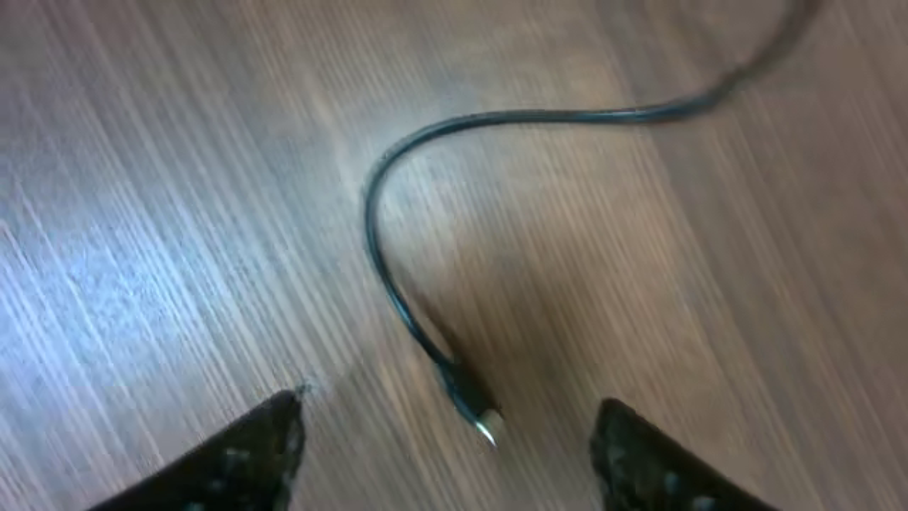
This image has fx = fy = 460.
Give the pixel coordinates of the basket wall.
Not in the image.
